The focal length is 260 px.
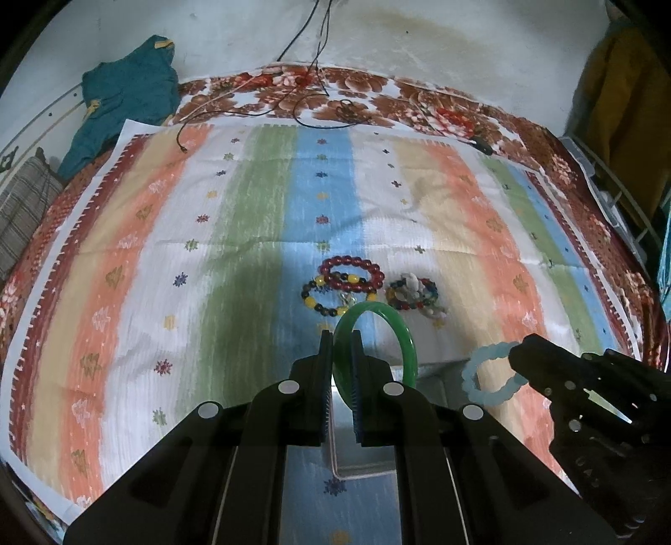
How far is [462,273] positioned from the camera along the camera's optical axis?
354 mm

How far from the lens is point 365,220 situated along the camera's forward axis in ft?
1.253

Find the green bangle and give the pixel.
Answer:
(409, 348)

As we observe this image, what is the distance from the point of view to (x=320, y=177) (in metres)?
0.434

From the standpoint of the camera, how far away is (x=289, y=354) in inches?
10.33

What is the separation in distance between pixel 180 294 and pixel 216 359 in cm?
10.0

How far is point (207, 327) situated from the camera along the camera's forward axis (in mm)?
260

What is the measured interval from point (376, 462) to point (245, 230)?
1.100ft

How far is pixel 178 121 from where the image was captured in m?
0.523

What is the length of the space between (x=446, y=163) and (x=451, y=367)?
496 mm

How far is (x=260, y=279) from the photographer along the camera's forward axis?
12.11 inches

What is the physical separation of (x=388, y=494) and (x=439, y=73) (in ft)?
3.737

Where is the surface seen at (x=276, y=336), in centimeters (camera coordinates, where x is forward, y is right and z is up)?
(27.1, -6.9, -6.6)

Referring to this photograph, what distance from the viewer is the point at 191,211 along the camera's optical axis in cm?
35.4

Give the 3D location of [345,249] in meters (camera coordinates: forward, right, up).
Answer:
(0.351, 0.008, 0.037)

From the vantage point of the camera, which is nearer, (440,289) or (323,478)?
(323,478)

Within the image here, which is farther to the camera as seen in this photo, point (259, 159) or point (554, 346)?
point (259, 159)

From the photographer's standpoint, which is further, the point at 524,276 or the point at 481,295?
the point at 524,276
